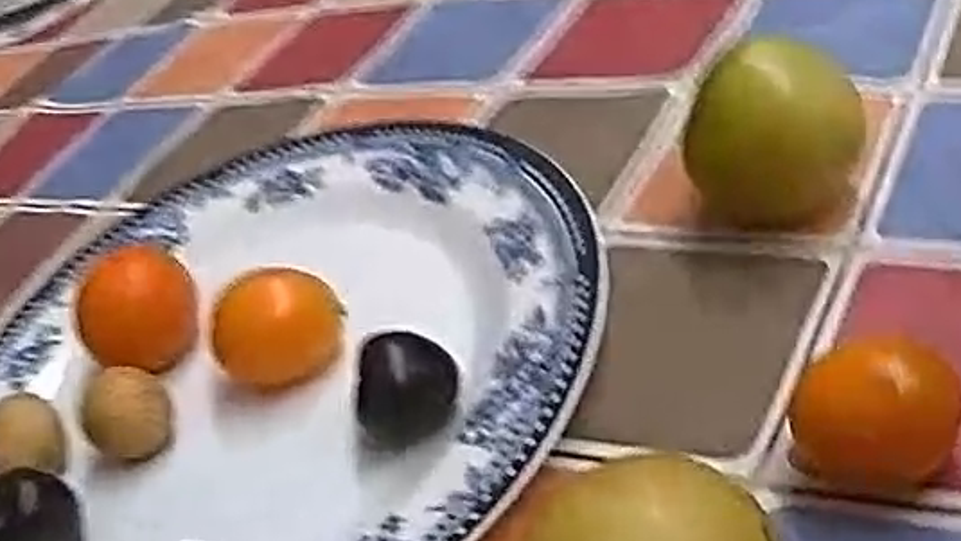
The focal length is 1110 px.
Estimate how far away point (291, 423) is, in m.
0.28
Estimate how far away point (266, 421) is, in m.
0.29
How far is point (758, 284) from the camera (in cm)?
27.9
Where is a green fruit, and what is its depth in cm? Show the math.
Pixel: (771, 151)
Edges: (745, 225), (805, 46)
Apparent size = sqrt((805 - 745)^2 + (225 - 46)^2) = 189 px
Actual size: about 4.8 cm
Distance from the camera = focal length * actual size / apparent size = 1110 * 4.8 / 189 = 28.2 cm
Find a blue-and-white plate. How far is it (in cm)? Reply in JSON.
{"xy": [451, 232], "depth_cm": 32.2}
